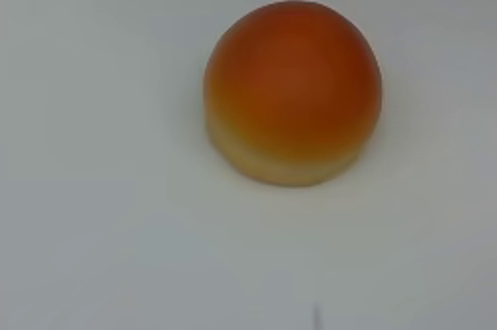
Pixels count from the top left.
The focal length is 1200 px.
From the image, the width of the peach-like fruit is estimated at six centimetres.
